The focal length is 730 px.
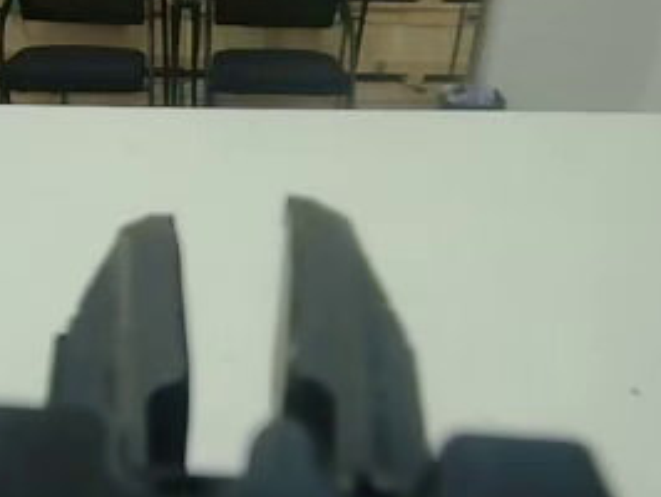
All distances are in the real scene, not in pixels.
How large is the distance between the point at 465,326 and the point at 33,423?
0.286 meters

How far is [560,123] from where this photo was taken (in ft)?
2.171

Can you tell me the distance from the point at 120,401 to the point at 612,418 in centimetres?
24.4

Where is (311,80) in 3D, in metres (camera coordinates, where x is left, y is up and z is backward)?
(0.063, 0.531, -2.369)

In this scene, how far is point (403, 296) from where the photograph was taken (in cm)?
35.1

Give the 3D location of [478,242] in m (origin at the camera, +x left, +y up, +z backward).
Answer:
(-0.080, 0.003, -0.418)

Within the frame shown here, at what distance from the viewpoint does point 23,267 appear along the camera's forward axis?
341 mm

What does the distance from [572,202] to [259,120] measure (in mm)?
258

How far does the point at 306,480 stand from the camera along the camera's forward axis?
5.9 centimetres

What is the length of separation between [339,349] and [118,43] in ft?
9.118

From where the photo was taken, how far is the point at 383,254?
0.395 m

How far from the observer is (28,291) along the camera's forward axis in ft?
1.049

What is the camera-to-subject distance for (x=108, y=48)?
256.1 cm

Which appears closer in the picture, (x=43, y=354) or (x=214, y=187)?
(x=43, y=354)

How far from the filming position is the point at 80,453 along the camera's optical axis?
0.056 meters

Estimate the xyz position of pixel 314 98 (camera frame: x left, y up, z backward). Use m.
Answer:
(0.055, 0.474, -2.359)

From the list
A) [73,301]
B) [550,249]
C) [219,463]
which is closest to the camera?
[219,463]

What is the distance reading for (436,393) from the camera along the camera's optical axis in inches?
11.03

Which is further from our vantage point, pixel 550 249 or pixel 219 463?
pixel 550 249

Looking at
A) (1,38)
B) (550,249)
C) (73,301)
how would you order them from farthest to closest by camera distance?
(1,38), (550,249), (73,301)

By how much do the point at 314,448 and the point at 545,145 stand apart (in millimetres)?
568

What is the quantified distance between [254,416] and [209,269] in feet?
0.382

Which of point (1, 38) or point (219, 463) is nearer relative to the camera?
point (219, 463)
